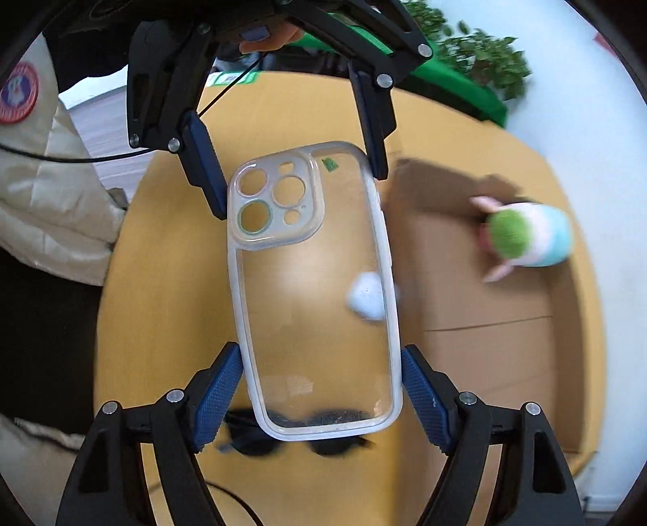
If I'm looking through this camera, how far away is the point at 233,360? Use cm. 9.8 cm
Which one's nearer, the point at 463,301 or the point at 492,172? The point at 463,301
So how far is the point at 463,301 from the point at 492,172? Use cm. 34.7 cm
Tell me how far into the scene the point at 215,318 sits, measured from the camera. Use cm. 21.8 cm
